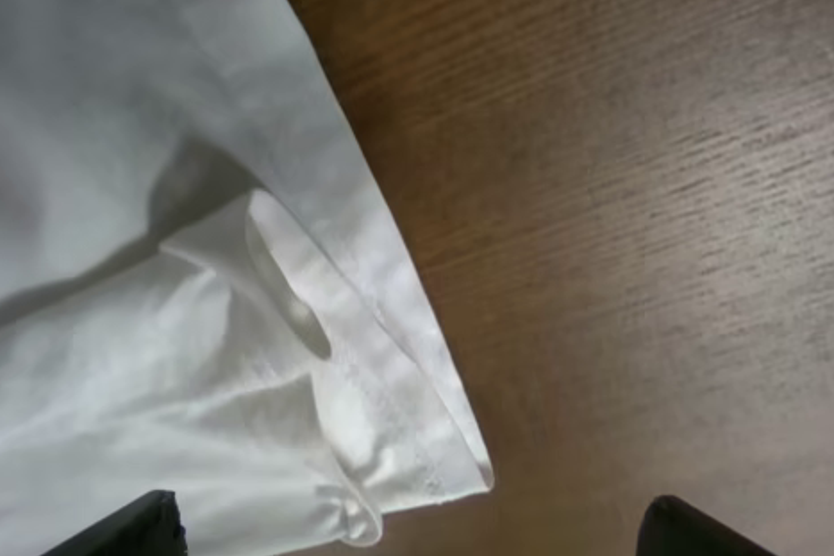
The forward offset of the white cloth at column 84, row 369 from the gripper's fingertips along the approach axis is 0.072 m.
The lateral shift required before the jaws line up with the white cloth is 0.095 m left.
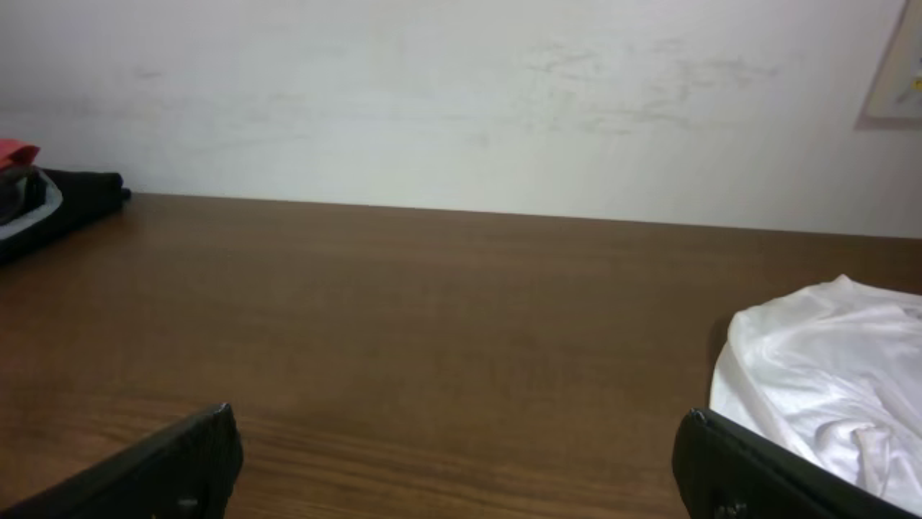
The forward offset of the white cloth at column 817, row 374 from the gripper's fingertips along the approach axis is 0.199 m.
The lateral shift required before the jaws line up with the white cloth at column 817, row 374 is 0.258 m right.
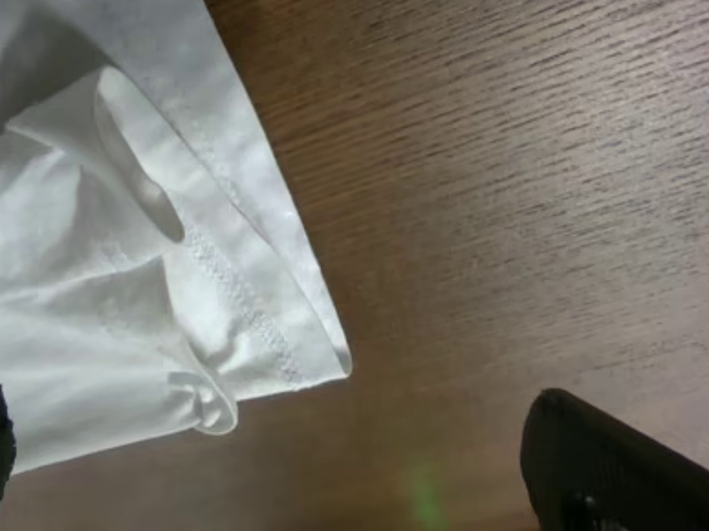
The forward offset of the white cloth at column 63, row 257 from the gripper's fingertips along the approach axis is 0.073 m.
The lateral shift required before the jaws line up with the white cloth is 0.058 m left.
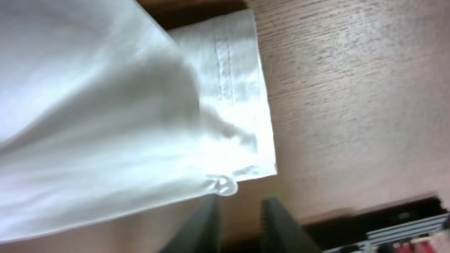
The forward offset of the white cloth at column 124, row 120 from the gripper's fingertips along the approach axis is 0.079 m.
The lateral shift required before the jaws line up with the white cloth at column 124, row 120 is 0.073 m left.
